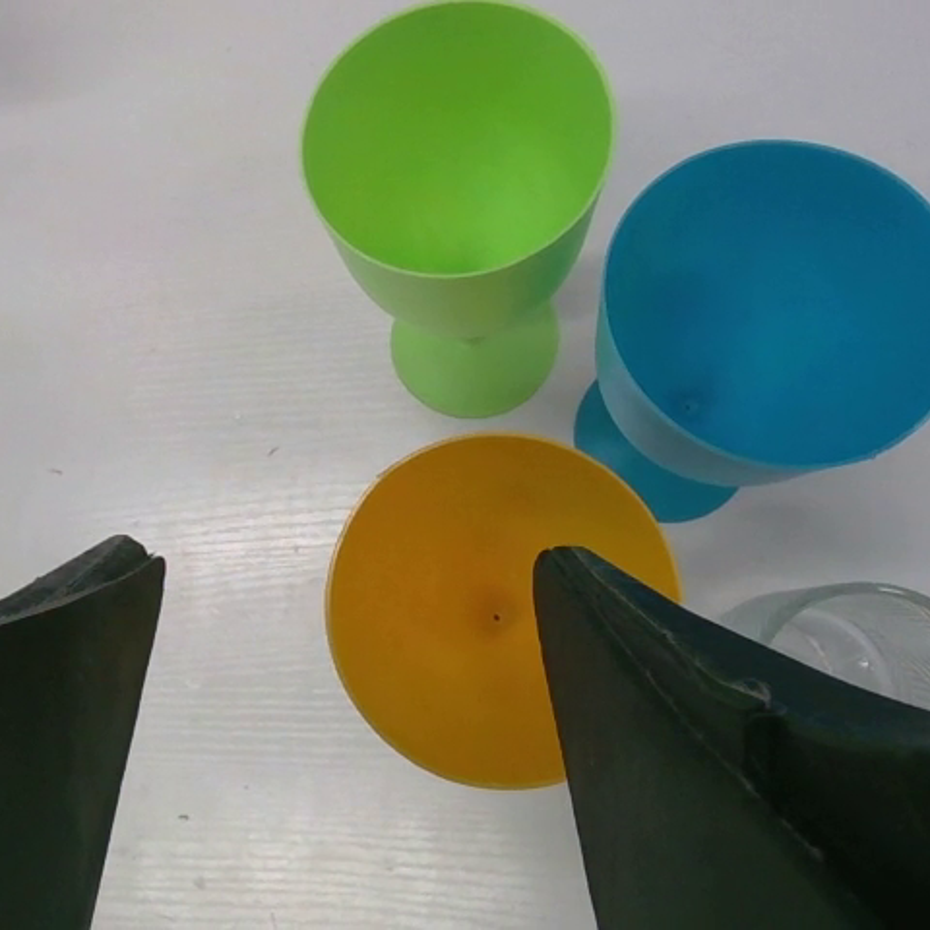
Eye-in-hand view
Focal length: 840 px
Prompt: Panning which way, left or right, would be a mistake if you want the blue cup near column 789, row 291 centred in the shot?
Response: left

Prompt: Which side edge of the image, left or right, would the blue cup near column 789, row 291 reach if pushed sideways along the longest route out?
Response: left

Prompt: Using top-left origin pixel coordinates, which of the green cup near column 458, row 136 or the blue cup near column 789, row 291 has the maximum vertical coordinate?
Response: the blue cup

